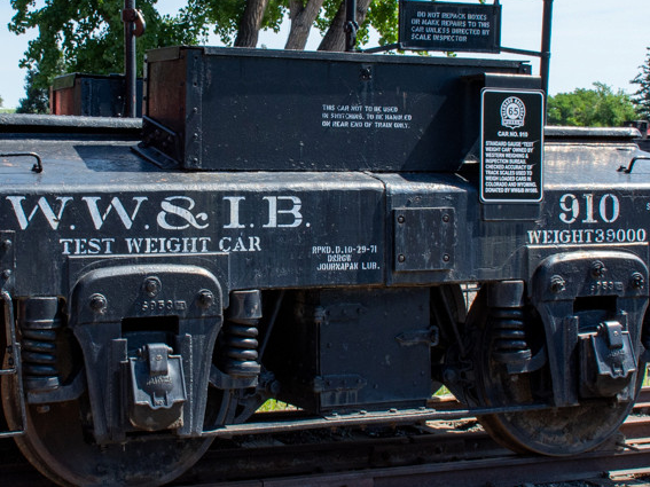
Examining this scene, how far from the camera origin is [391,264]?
214 inches

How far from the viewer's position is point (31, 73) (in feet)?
61.6

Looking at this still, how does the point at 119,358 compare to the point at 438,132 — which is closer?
the point at 119,358

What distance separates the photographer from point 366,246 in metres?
5.38

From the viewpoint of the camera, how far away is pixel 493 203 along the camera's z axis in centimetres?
567

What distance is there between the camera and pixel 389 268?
543cm

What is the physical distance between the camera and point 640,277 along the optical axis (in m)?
6.10

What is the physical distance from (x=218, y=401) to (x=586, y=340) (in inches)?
82.6

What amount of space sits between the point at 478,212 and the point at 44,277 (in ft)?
7.74

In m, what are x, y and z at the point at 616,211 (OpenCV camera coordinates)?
(1.67, -0.19, 6.08)

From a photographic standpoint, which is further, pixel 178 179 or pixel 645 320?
pixel 645 320

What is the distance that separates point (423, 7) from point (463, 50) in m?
0.34

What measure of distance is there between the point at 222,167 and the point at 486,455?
2609 mm

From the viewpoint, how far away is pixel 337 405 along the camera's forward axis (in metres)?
5.57

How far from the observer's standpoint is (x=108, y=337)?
483cm

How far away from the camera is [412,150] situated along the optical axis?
227 inches

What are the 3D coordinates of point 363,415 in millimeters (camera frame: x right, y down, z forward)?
(205, 918, 5566)

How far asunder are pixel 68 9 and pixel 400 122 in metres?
12.9

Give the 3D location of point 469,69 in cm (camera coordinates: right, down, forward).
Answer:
(81, -98, 587)

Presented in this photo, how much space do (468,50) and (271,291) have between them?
182 centimetres

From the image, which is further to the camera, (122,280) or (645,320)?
(645,320)
